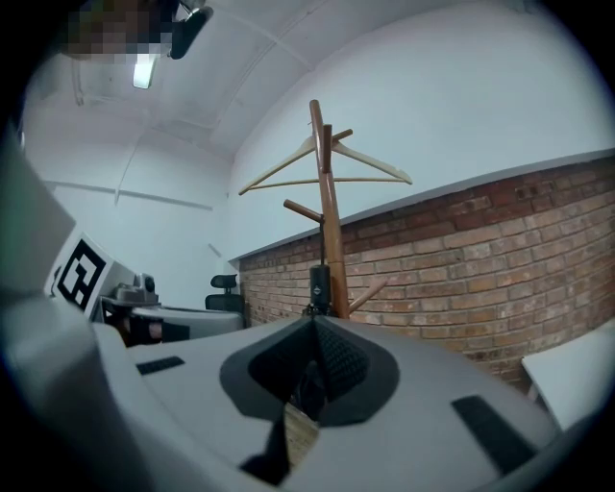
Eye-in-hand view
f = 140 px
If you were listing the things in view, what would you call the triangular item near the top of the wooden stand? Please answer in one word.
Hanger
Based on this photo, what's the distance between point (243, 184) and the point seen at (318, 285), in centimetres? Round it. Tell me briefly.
~169 centimeters
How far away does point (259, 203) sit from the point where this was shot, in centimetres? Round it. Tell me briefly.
Approximately 117 centimeters.
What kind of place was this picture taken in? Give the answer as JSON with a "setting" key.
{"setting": "an indoor room with a white ceiling and an office-style chair"}
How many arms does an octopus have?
Eight arms
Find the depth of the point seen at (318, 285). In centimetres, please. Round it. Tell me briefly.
About 21 centimeters from the camera.
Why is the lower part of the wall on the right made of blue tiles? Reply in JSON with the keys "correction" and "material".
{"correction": "The lower part of the wall is not blue tiles; it is reddish-brown brick.", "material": "brick"}
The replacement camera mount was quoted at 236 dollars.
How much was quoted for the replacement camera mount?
236 dollars
